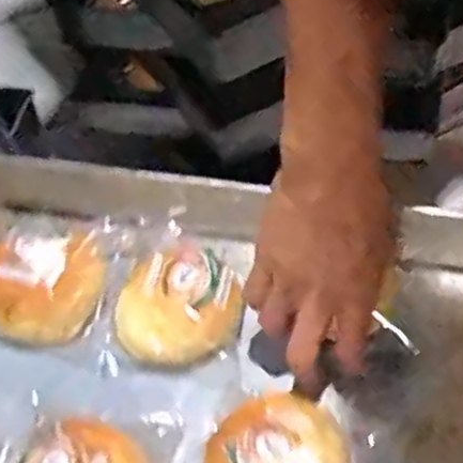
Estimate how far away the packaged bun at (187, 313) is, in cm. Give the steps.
Edge pixels: (114, 308), (244, 308)
True size ≈ 9.6 cm
Size in pixels = 244 − 114 = 130 px
Focal length ≈ 740 px
Distance from the camera = focal length × true size / size in pixels = 740 × 9.6 / 130 = 54.6 cm
